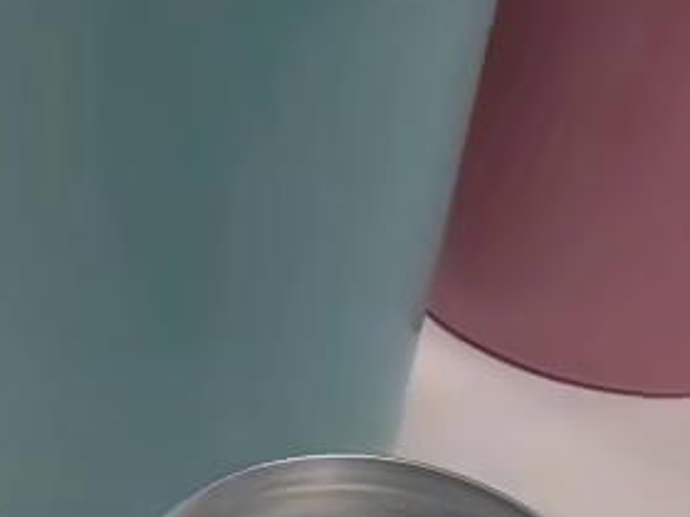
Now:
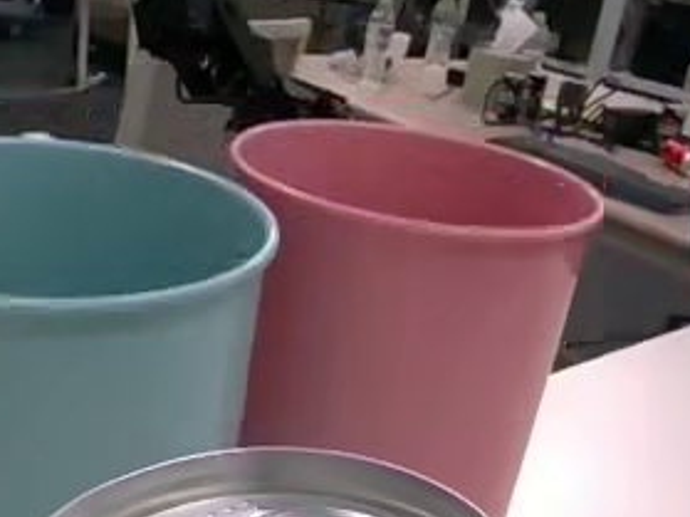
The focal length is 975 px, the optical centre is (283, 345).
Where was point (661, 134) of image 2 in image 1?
out of view
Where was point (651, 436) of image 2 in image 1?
out of view
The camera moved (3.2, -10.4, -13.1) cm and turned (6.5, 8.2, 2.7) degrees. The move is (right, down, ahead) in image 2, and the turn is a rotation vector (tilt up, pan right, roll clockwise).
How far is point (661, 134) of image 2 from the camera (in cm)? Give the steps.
In image 1: out of view, so can't triangulate
Depth: about 207.7 cm
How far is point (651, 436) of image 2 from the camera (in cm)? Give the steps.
In image 1: out of view, so can't triangulate
Depth: about 70.3 cm
